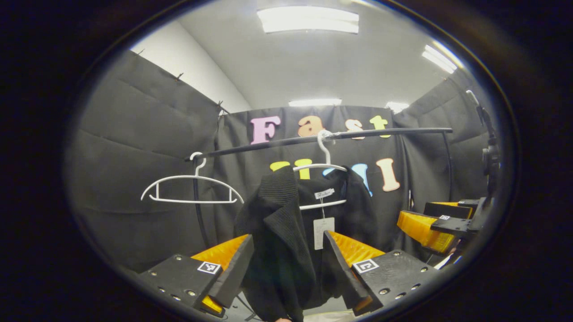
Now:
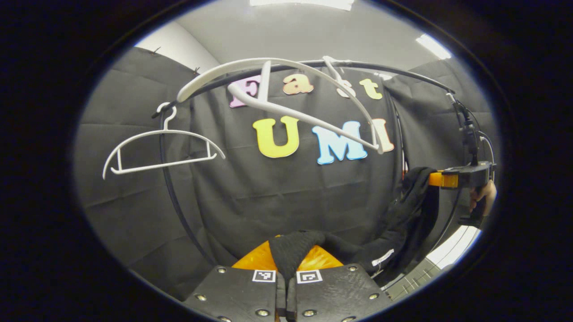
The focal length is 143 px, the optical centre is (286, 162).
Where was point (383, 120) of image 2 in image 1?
[390, 160]
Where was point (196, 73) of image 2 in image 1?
[219, 108]
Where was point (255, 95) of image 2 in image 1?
[273, 138]
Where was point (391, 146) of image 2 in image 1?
[397, 186]
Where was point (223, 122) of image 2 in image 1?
[244, 161]
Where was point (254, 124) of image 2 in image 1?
[271, 165]
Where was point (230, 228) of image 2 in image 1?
hidden
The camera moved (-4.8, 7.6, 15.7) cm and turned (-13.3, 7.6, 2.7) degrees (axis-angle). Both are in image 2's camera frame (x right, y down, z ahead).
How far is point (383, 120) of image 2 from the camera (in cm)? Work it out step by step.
Match in image 1: (390, 160)
Lens distortion: too large to triangulate
Estimated depth ≈ 97.1 cm
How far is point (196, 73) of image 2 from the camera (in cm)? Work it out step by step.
Match in image 1: (219, 108)
Lens distortion: too large to triangulate
Estimated depth ≈ 96.0 cm
